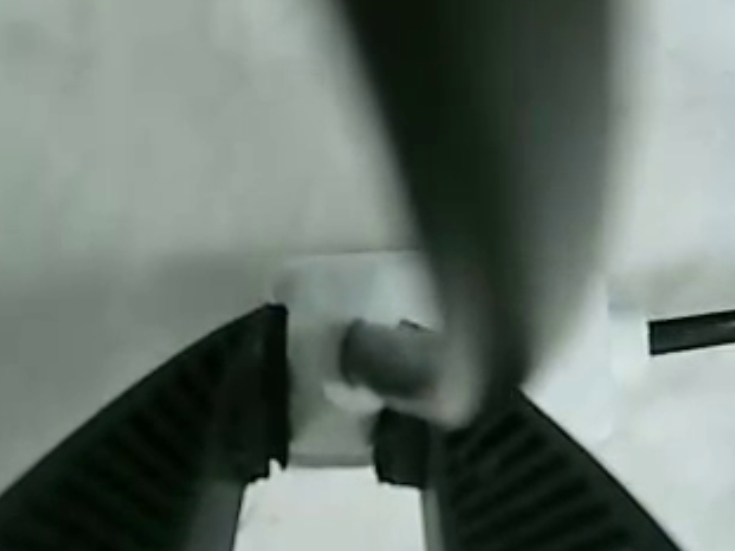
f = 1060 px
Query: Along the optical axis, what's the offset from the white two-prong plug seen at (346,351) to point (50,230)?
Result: Approx. 29mm.
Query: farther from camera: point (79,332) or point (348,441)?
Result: Point (79,332).
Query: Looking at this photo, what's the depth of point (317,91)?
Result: Approx. 167mm.
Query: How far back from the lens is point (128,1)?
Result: Approx. 164mm.
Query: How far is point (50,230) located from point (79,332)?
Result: Approx. 16mm.
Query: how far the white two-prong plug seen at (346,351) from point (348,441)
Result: Approx. 11mm.
